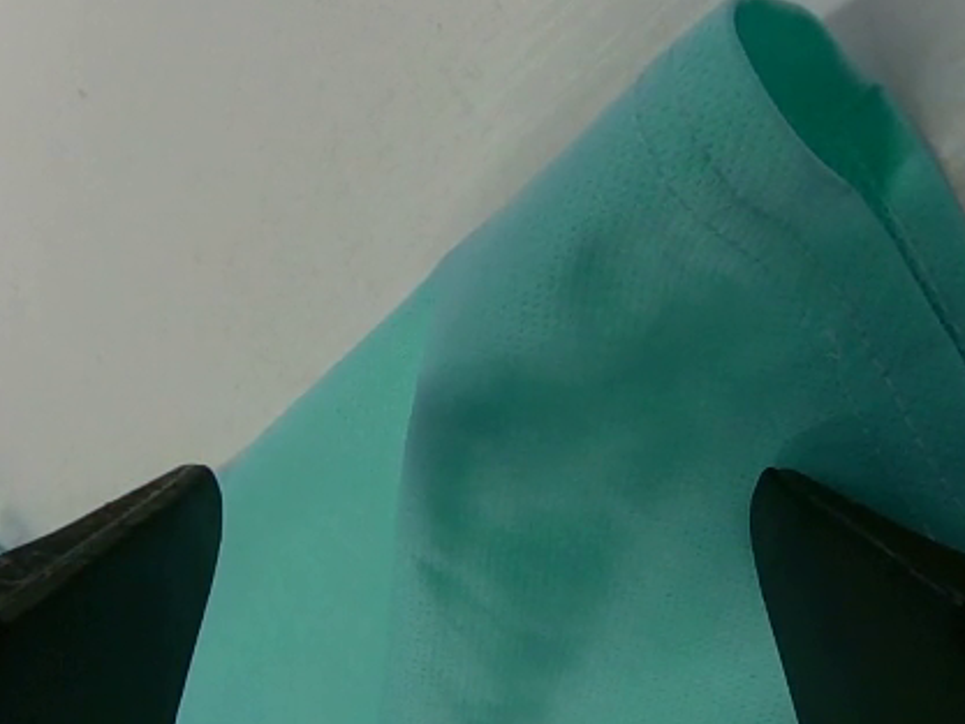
Please say distance from gripper finger tip until the teal cloth at pixel (x=487, y=690). Report lengths in millimetres.
=> Distance is 65 mm.
